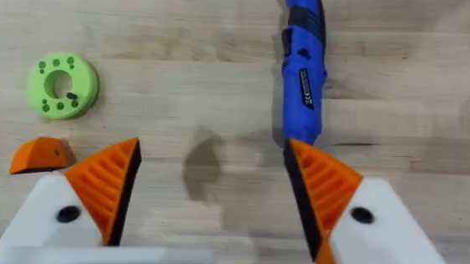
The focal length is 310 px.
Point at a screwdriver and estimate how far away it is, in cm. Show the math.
Pixel: (303, 63)
Edge pixels: (282, 65), (325, 65)
Size in the image = 325 − 282 = 43 px
Actual size ≈ 5.1 cm
Distance from the camera = focal length × actual size ÷ size in the image = 310 × 5.1 ÷ 43 = 36.8 cm
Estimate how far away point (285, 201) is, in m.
0.395
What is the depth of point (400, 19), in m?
0.406
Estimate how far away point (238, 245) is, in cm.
39.3
